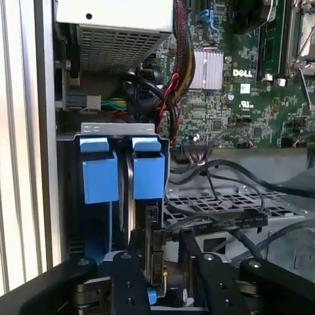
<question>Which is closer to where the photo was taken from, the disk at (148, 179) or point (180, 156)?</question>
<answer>Pretty sure it's the disk at (148, 179).</answer>
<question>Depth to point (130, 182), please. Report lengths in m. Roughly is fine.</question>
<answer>The depth is 0.16m.</answer>
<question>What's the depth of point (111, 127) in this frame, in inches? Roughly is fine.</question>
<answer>Roughly 6in.</answer>
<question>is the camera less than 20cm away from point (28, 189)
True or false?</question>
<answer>False</answer>
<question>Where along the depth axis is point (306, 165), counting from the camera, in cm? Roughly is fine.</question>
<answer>About 38cm from the camera.</answer>
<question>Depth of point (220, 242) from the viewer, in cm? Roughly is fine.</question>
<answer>Depth: 25cm.</answer>
